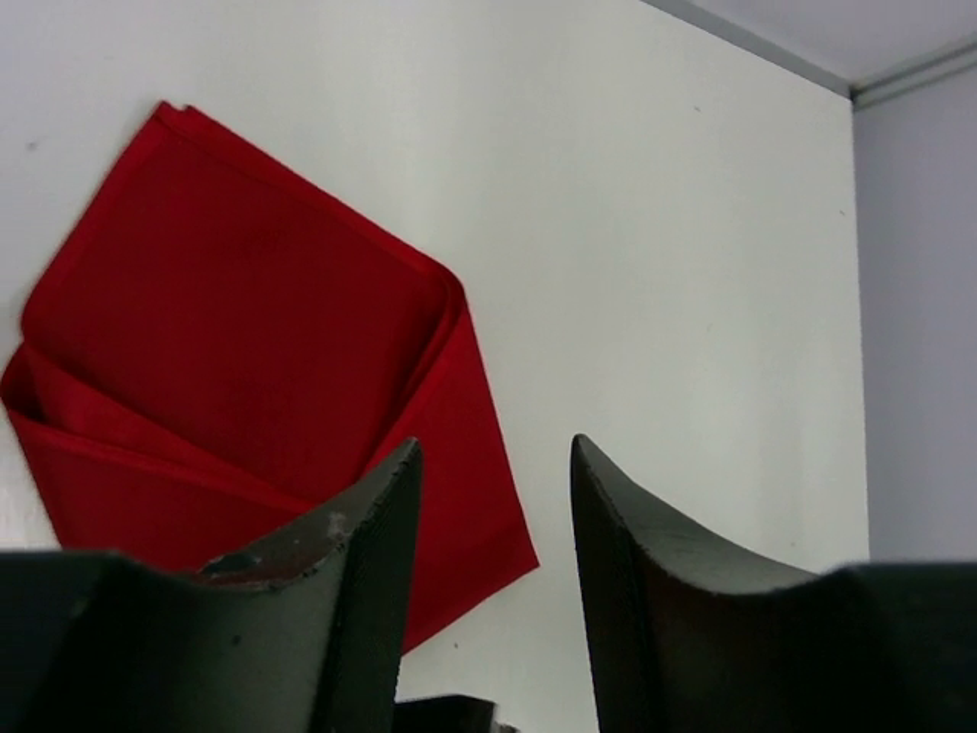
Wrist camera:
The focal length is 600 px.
> you're the gripper. is the cloth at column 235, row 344 less than 0.32m from your fingertips?
[A] Yes [B] No
[A] Yes
